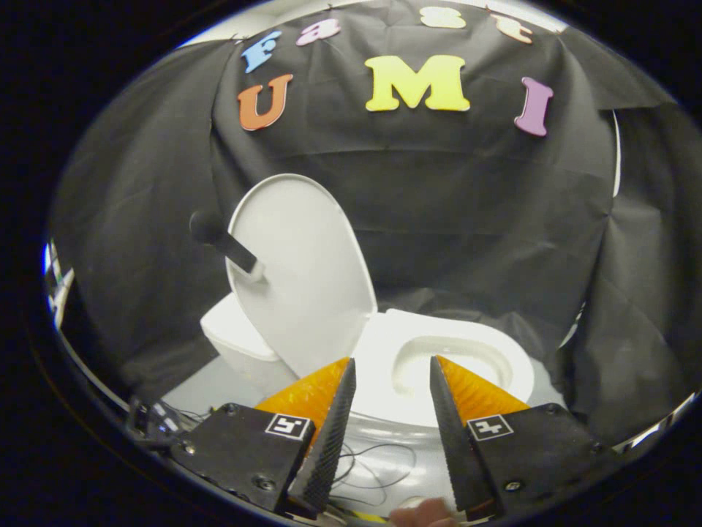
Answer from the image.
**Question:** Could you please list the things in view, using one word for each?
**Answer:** Toilet, lid, letters, curtain, gripper, cables, floor

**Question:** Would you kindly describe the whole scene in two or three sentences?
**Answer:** A wide, rounded view shows a white toilet on a pale floor, with its lid up and a dark-ended handle sticking out from the lid. Black fabric hangs behind it, decorated with colourful letters, including a large U, M and I. In the foreground are the black and orange jaws of a gripper, with some thin cables on the floor beyond them.

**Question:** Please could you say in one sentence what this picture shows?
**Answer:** A two-jawed gripper is held in front of a white toilet with its lid raised, with black fabric and colourful letters behind it.

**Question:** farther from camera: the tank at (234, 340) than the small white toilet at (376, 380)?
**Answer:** no

